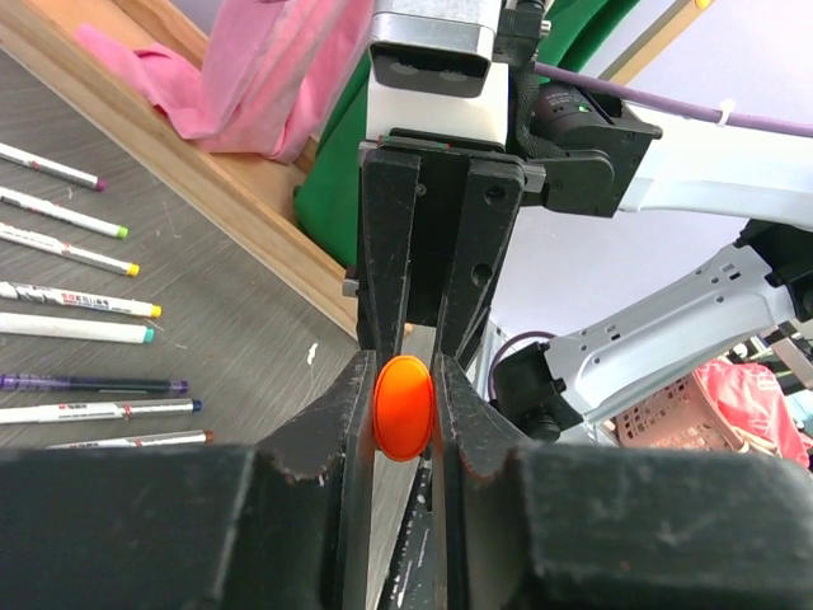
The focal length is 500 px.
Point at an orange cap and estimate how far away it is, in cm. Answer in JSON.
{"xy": [404, 390], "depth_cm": 11.9}
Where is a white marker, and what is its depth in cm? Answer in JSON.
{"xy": [13, 197], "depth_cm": 36.2}
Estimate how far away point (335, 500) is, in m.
0.056
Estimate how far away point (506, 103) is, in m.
0.201
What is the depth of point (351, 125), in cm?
55.4
